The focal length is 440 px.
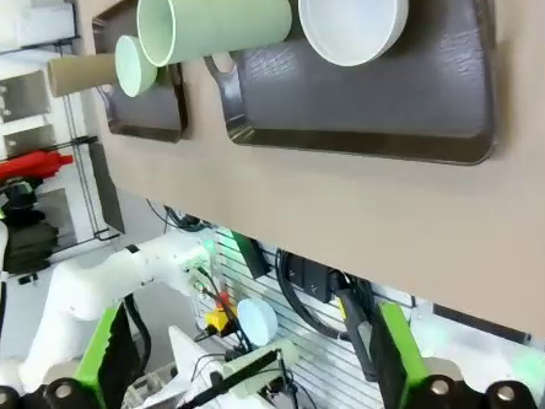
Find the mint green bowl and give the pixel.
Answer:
(138,66)

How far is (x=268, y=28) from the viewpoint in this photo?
0.468 metres

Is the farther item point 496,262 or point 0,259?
point 0,259

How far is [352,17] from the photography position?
418 millimetres

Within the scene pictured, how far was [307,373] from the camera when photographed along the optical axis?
0.969 m

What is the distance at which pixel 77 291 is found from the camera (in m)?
0.944

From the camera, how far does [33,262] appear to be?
13.040 feet

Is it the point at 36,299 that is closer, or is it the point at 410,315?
the point at 410,315

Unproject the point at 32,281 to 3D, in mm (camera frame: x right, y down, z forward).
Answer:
(-2401, 803, 3992)

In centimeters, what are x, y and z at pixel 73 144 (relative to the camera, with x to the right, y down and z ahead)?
(-198.0, -59.2, 409.8)

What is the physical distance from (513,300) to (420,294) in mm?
114

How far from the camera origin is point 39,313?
4043 mm

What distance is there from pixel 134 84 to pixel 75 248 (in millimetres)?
4059

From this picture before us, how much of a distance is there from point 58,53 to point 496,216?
436.1cm

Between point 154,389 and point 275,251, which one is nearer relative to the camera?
point 275,251

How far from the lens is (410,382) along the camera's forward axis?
0.326 ft

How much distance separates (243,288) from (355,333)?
400mm

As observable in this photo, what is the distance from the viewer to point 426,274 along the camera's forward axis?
0.459m
